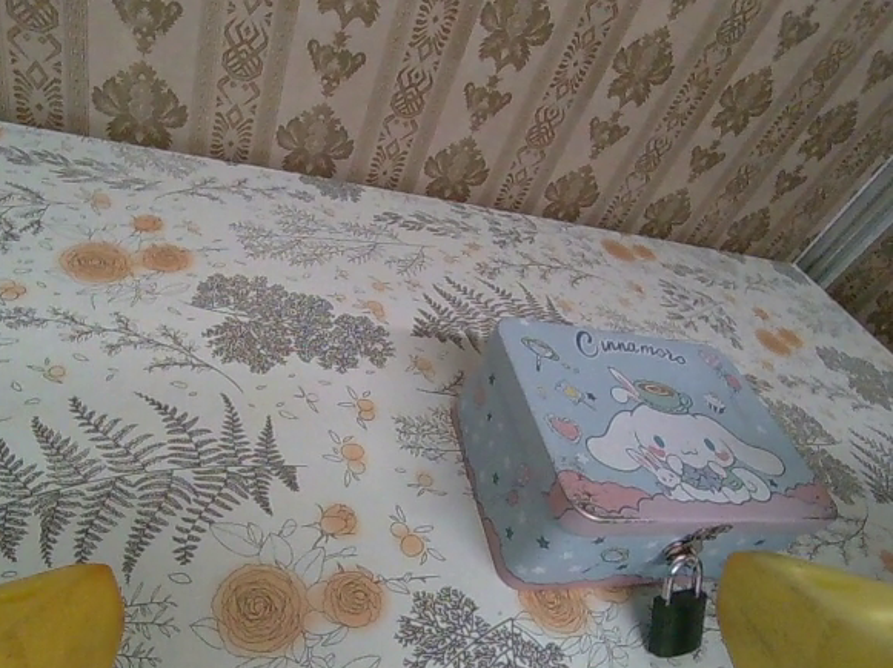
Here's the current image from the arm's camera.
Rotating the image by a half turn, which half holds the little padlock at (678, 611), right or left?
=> left
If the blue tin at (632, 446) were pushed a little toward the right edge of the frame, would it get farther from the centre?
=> yes
